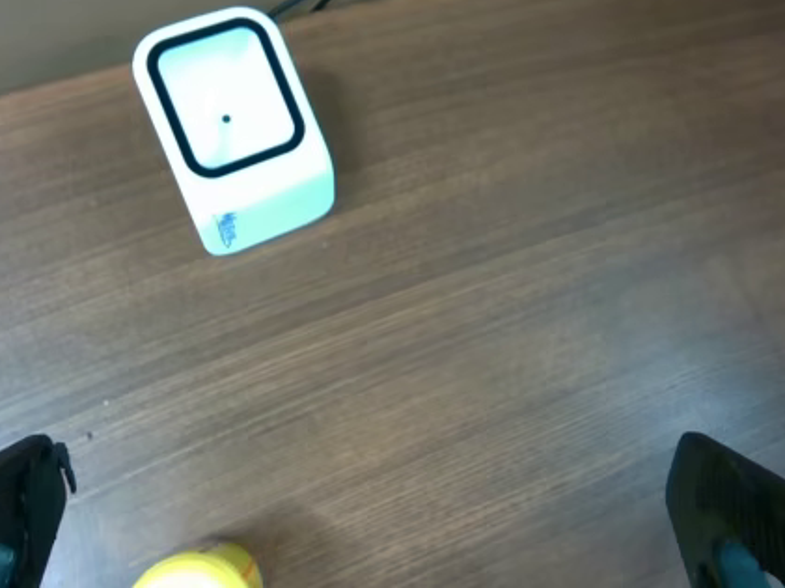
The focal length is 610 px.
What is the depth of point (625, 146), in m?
0.457
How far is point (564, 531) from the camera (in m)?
0.356
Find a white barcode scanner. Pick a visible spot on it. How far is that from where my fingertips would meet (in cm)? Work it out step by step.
Where the fingertips would meet: pixel (361, 467), depth ≈ 9.5 cm
White barcode scanner: pixel (215, 71), depth ≈ 35.1 cm
Ahead = object depth − fingertip depth = 35.1 − 9.5 = 25.6 cm
Right of the fingertips ≈ -8.8 cm
Down from the fingertips ≈ -13.9 cm
Distance = √(ahead² + right² + down²) = √(25.6² + (-8.8)² + (-13.9)²) = 30.4 cm
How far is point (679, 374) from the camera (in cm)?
39.7
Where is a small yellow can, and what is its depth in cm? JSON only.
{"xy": [224, 559], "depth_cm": 27.9}
